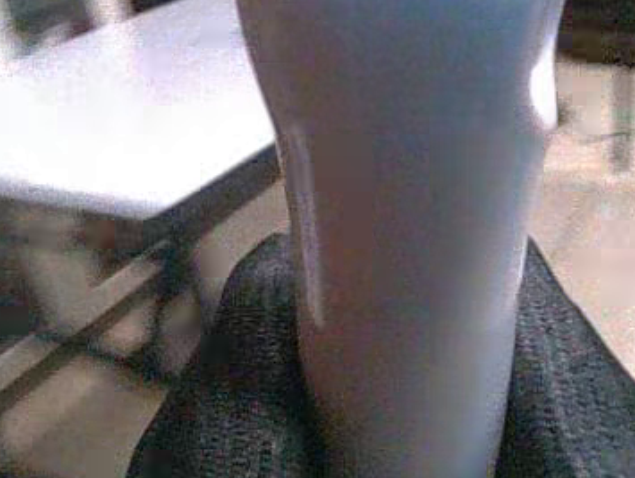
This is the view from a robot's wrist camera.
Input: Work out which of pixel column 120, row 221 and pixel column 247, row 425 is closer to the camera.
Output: pixel column 247, row 425
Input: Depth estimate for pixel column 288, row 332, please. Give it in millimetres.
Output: 68 mm
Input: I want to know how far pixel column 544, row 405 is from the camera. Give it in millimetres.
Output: 65 mm
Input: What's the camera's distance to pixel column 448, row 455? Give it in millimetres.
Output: 62 mm
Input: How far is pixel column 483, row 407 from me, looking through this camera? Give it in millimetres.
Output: 62 mm
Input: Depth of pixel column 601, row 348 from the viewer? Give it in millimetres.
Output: 72 mm
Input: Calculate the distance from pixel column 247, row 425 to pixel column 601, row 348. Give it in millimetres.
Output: 35 mm
